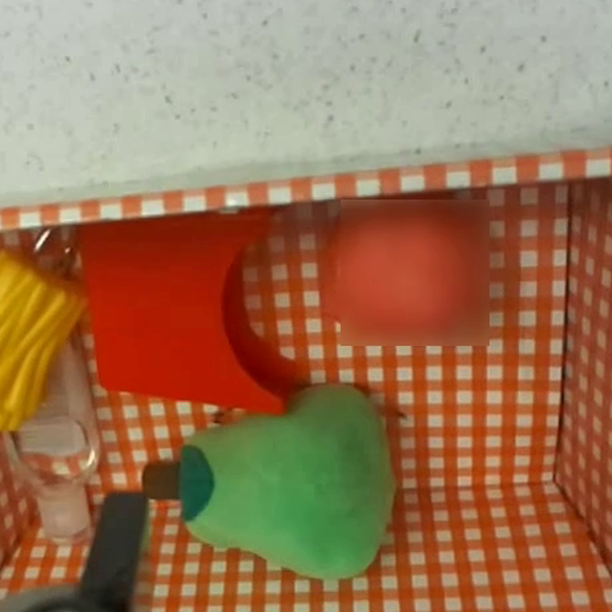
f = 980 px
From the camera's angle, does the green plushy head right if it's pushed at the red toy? Yes.
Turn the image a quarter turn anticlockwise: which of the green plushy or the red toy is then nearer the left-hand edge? The red toy.
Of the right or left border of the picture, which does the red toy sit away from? Left.
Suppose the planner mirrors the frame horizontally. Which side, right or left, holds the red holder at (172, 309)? Right.
